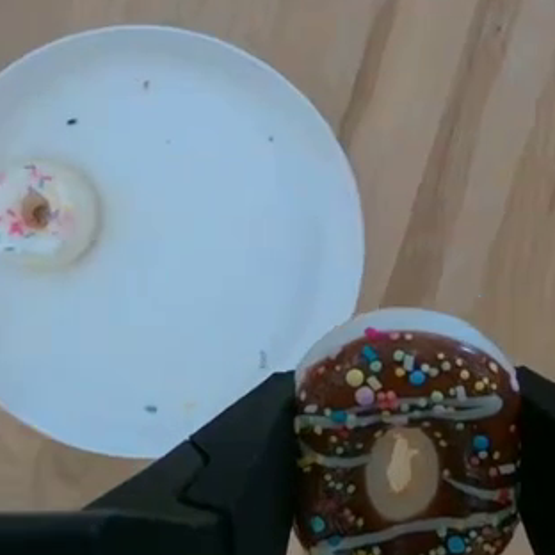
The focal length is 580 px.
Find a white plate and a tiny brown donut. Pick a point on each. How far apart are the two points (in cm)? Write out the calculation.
White plate: at (116, 345), depth: about 27.7 cm
Tiny brown donut: at (410, 401), depth: about 8.8 cm
Difference in the image plane: about 11.9 cm
Depth difference = 27.7 - 8.8 = 18.9 cm
Distance = sqrt(difference in the image plane^2 + depth difference^2) = sqrt(11.9^2 + 18.9^2) = 22.3 cm
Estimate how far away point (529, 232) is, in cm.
30.0
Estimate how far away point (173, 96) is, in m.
0.27
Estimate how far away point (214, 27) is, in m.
0.28
